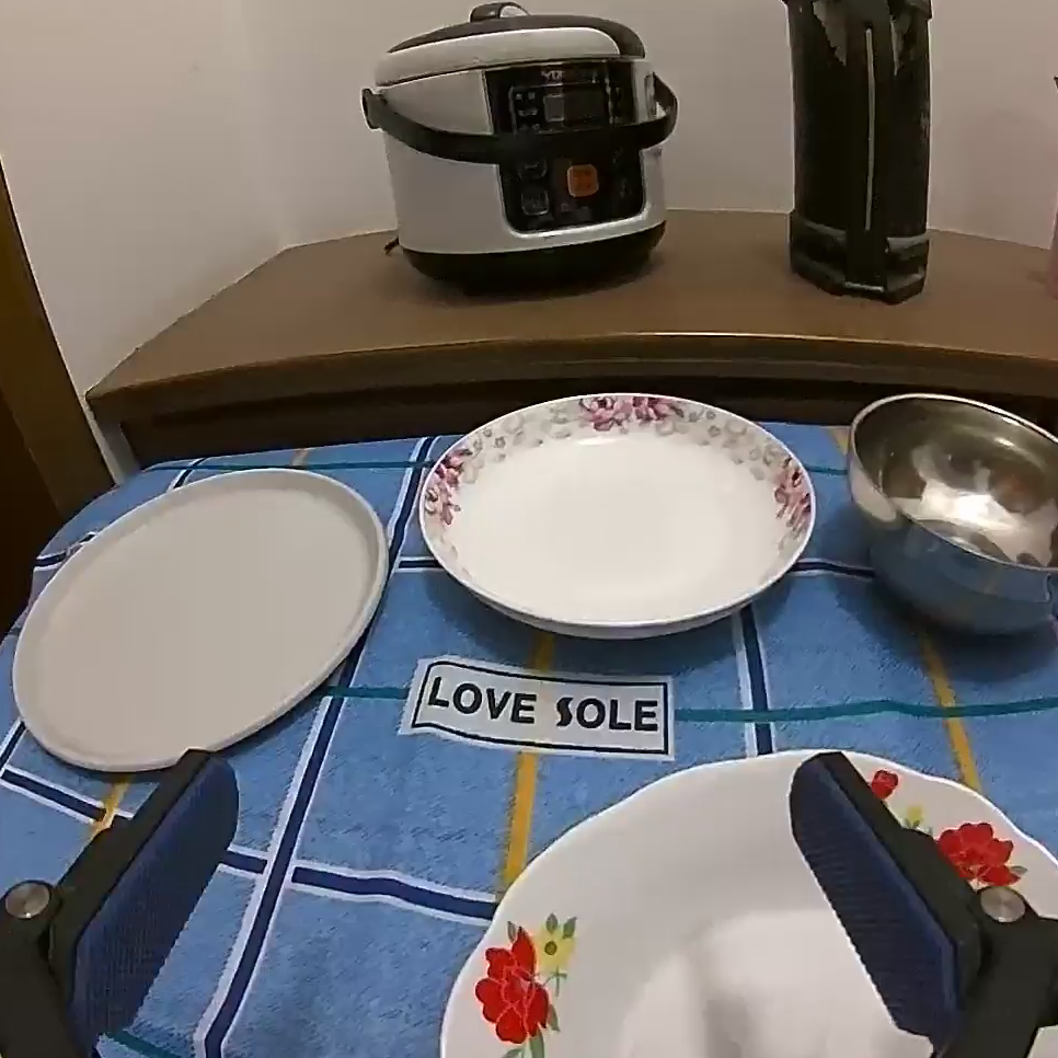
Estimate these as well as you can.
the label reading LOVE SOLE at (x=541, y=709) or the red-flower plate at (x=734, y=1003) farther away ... label reading LOVE SOLE
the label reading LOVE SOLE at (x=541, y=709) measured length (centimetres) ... 10
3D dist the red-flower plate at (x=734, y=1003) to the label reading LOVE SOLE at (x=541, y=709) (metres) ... 0.12
